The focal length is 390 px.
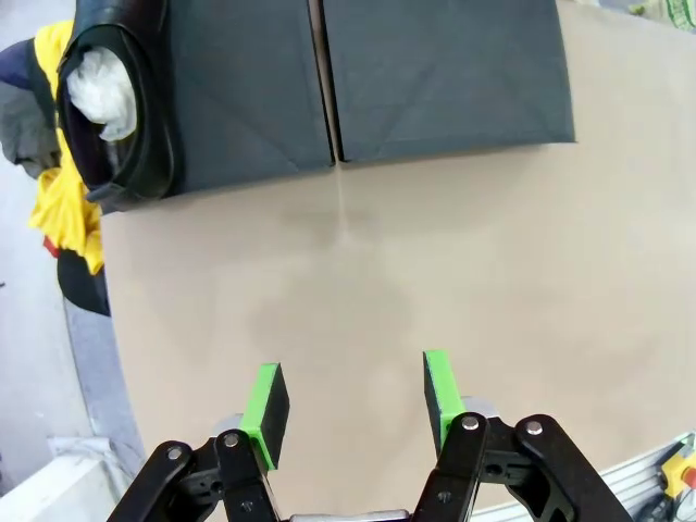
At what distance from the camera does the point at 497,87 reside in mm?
296

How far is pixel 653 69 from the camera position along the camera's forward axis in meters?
0.367

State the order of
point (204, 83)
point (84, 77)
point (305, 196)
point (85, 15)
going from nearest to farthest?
1. point (85, 15)
2. point (84, 77)
3. point (204, 83)
4. point (305, 196)

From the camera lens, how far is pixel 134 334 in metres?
0.372

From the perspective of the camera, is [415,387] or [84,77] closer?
[84,77]

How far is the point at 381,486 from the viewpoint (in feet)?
1.252

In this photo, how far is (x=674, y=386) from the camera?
0.384 m

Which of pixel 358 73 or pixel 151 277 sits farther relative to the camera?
pixel 151 277

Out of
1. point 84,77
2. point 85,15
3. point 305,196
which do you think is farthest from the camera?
point 305,196

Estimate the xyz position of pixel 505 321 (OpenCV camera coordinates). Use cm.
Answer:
(15.4, 5.4, 37.7)

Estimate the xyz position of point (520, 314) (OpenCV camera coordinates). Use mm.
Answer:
(171, 48, 377)

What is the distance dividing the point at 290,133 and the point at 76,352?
1492 mm

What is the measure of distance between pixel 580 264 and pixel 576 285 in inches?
0.88

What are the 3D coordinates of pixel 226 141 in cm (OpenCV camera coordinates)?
(-10.1, -10.2, 29.8)

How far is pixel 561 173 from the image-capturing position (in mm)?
371

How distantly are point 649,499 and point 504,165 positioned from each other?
0.746 metres

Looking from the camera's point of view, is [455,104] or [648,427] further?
[648,427]

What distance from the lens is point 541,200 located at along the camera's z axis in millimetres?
372

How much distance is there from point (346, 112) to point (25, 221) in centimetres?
167.2

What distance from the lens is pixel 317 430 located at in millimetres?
378

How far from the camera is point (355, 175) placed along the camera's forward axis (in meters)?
0.369

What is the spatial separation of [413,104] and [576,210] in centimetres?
21.6

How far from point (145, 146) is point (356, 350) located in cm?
25.9
